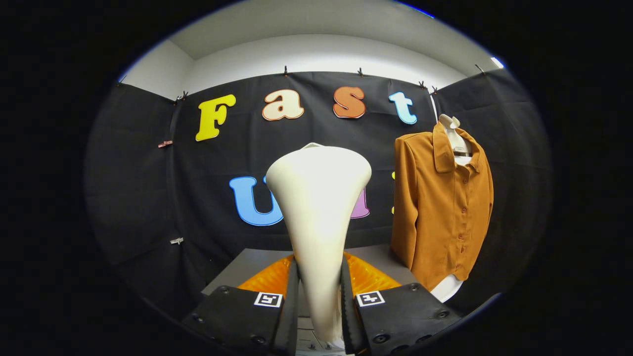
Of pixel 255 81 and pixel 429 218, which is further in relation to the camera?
pixel 255 81

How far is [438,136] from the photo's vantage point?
344 mm

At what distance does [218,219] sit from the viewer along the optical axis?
829mm

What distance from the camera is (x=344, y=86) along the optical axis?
87.3 cm

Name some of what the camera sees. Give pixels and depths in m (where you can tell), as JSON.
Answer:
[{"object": "brown shirt", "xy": [445, 202], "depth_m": 0.349}, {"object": "cream garment steamer", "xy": [319, 198]}, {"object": "grey table", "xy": [257, 259], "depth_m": 0.464}, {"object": "white mannequin bust", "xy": [455, 136]}]

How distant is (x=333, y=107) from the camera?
880 millimetres

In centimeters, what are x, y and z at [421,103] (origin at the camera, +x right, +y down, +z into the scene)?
(82.5, -75.5, 96.5)

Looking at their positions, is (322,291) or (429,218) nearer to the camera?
(322,291)

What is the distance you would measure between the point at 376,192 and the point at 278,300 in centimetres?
95.0

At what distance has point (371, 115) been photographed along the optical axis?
91.3 cm

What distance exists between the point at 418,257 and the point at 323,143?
2.562 feet

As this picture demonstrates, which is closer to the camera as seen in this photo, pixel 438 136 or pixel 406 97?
pixel 438 136

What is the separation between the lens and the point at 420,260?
34.6 cm

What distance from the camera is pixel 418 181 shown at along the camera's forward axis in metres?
0.353

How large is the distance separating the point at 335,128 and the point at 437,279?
0.975 m

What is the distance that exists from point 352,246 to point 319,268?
93.7 cm

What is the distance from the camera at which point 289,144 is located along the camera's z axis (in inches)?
33.98

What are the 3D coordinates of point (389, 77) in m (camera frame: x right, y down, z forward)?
(0.560, -0.980, 0.922)
